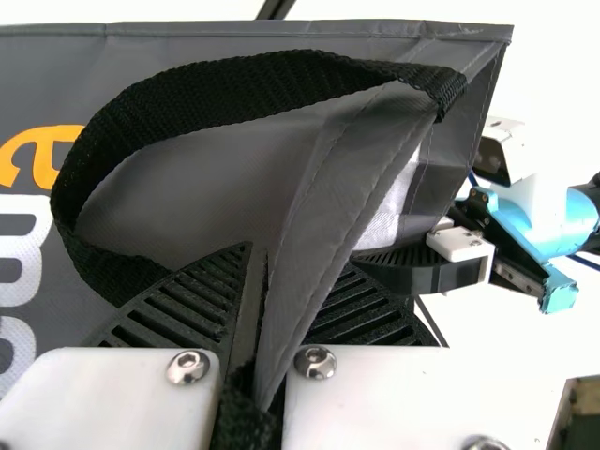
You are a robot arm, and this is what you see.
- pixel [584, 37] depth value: 61.2 centimetres
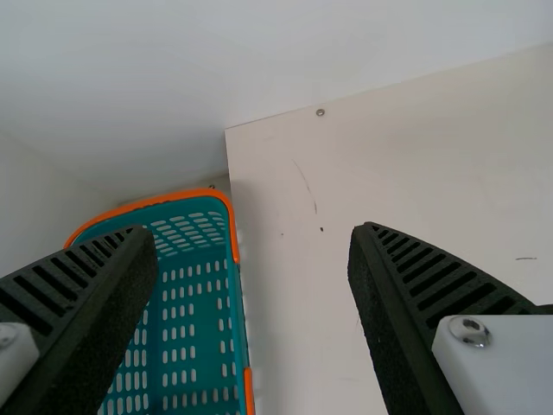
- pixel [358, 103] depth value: 56.9 centimetres
